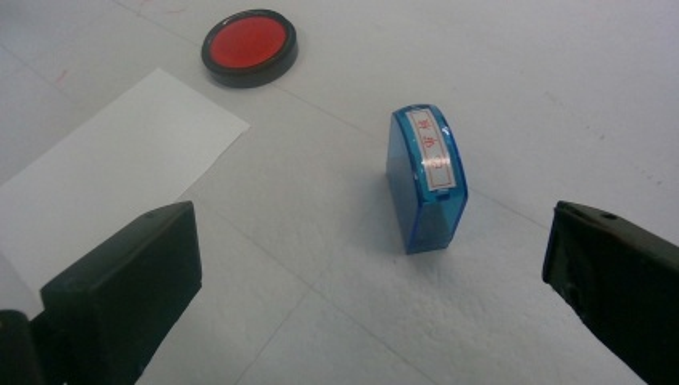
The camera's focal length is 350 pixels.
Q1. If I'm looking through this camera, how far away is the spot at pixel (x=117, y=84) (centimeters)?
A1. The estimated depth of the spot at pixel (x=117, y=84) from the camera is 25.9 cm.

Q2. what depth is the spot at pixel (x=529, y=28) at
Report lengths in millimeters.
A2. In this image, the depth of the spot at pixel (x=529, y=28) is roughly 243 mm.

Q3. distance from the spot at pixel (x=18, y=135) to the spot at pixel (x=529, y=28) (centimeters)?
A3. The distance of the spot at pixel (x=18, y=135) from the spot at pixel (x=529, y=28) is about 36.7 cm.

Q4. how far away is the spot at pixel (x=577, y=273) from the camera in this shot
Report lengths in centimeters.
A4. The spot at pixel (x=577, y=273) lies at roughly 7.9 cm from the camera.

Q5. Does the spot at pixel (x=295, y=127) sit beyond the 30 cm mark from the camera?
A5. No.

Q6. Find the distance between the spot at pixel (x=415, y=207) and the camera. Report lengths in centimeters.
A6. The depth of the spot at pixel (x=415, y=207) is 13.5 cm.

